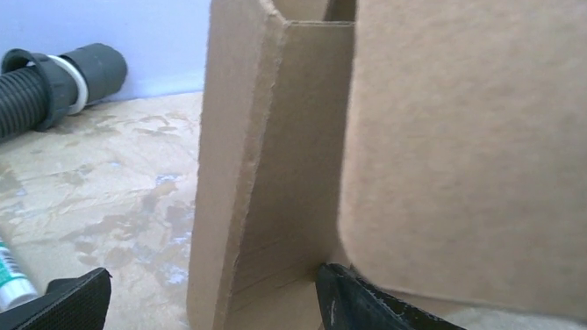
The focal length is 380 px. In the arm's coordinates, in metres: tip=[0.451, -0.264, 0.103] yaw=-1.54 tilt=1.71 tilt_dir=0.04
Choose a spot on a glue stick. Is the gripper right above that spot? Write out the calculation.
Glue stick: at (10, 284)
Going straight down, the gripper lands at: (219, 269)
Offset right in the image ≈ -0.115 m
Offset up in the image ≈ 0.036 m, ignoring height (the point only appears below the landing spot because of the viewpoint)
Image right, in the arm's axes = (cos(yaw), sin(yaw)) = (cos(-1.54), sin(-1.54)) = (0.031, -1.000)
Image up, in the arm's axes = (-sin(yaw), cos(yaw)) = (1.000, 0.031)
Move = offset right × image right + offset up × image up = -0.115 × (0.031, -1.000) + 0.036 × (1.000, 0.031) = (0.032, 0.116) m
New position = tip + move = (0.451, -0.264) + (0.032, 0.116) = (0.483, -0.148) m
Length of the move = √(0.032² + 0.116²) = 0.120 m
Lined up (within 0.02 m)? 0.120 ≥ 0.02, so no
